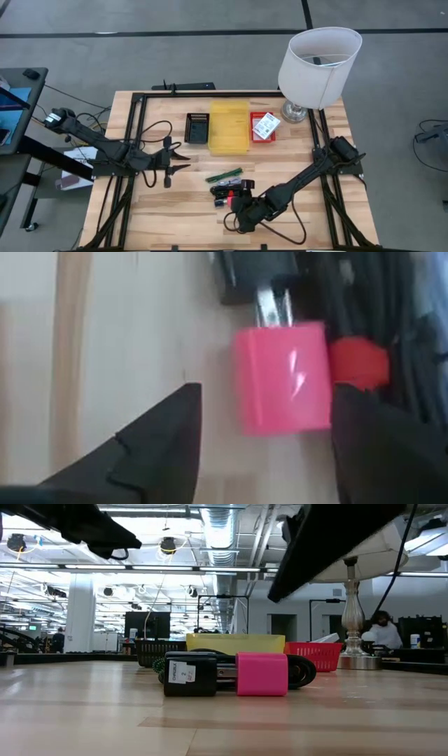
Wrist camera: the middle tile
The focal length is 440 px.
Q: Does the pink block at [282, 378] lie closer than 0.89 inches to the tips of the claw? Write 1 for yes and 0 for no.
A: 0
